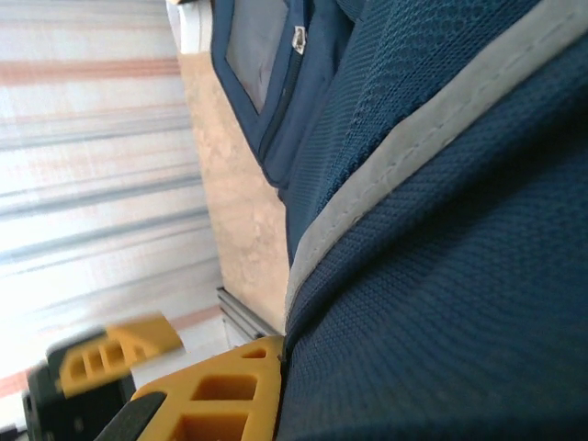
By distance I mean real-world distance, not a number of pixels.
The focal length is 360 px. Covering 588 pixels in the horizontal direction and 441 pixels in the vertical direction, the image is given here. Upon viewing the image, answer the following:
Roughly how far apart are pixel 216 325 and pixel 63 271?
0.33m

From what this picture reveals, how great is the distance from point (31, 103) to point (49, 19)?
145mm

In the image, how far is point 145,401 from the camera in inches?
2.39

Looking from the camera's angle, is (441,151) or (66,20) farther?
(66,20)

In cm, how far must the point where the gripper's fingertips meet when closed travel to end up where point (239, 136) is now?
43.4

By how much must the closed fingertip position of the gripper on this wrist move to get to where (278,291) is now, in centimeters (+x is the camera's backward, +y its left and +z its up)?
(-41.7, 2.5, -6.7)

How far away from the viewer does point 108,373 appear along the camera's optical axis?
178mm

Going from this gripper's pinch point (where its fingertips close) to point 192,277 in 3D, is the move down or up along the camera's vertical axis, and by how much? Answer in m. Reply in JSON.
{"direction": "down", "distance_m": 0.092}

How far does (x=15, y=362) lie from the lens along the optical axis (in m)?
0.65

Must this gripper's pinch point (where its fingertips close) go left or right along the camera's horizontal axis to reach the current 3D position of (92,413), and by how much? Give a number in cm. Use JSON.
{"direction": "left", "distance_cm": 10.2}

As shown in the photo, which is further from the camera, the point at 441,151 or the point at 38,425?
the point at 38,425

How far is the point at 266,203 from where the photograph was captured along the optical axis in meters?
0.47

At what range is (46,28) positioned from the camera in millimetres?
608

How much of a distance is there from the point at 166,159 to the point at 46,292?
0.33 metres

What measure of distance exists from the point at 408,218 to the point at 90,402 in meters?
0.19

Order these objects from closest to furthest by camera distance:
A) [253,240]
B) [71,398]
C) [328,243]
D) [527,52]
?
[527,52], [328,243], [71,398], [253,240]

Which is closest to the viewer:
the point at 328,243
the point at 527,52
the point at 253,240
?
the point at 527,52

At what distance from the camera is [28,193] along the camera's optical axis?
24.55 inches

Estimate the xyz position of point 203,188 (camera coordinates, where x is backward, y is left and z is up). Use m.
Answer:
(-0.767, 0.197, 0.066)

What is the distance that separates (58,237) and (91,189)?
0.10 m

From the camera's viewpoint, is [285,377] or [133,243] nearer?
[285,377]

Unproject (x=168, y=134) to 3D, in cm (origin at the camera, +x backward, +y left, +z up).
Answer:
(-72.1, 25.6, 17.1)

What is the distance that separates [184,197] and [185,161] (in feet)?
0.24

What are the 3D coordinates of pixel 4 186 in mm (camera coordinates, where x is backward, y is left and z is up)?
(-606, 497, 57)

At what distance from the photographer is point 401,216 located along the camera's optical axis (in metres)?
0.06

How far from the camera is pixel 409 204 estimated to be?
0.06 meters

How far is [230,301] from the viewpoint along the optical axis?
745 millimetres
